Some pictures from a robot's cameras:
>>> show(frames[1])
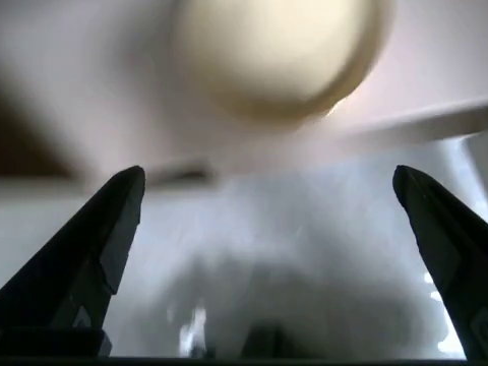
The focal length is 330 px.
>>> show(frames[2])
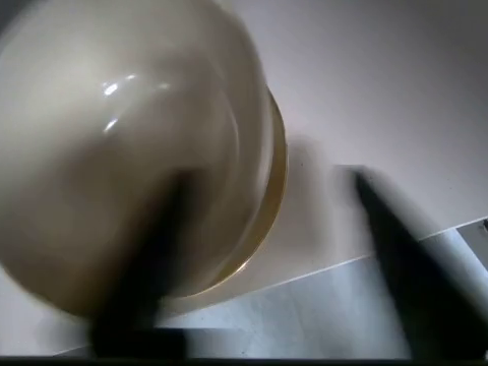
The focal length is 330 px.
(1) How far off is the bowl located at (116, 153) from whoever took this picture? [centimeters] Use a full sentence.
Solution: The scene depth at the bowl located at (116, 153) is 16.5 cm.
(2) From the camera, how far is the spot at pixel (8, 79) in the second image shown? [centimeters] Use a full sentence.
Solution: The spot at pixel (8, 79) in the second image shown lies at roughly 14.3 cm from the camera.
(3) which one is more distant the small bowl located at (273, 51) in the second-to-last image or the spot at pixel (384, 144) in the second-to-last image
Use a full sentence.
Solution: Between the spot at pixel (384, 144) in the second-to-last image and the small bowl located at (273, 51) in the second-to-last image, the one that lies farther from the camera is the spot at pixel (384, 144) in the second-to-last image.
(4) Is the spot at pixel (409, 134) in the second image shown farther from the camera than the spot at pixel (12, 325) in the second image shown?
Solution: No
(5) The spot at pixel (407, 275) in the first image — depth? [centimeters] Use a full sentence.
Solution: The spot at pixel (407, 275) in the first image lies at roughly 61.6 cm from the camera.
